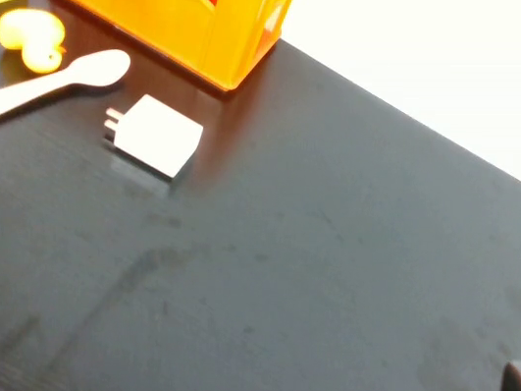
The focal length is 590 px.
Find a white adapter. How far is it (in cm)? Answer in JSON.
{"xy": [157, 135], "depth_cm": 47.9}
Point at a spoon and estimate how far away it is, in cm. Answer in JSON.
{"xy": [96, 70], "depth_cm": 52.1}
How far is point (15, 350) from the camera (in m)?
0.365
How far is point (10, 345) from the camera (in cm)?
36.6
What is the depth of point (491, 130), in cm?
68.5
